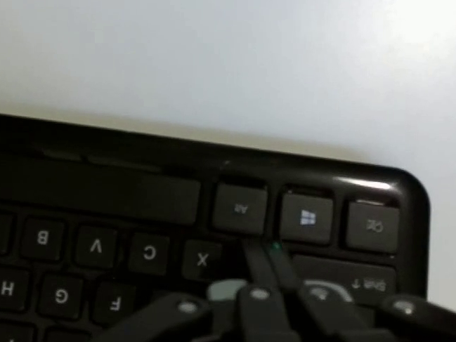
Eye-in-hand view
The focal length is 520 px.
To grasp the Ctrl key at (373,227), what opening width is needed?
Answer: I'd put it at 19 millimetres.
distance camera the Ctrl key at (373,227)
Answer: Roughly 182 millimetres from the viewpoint.
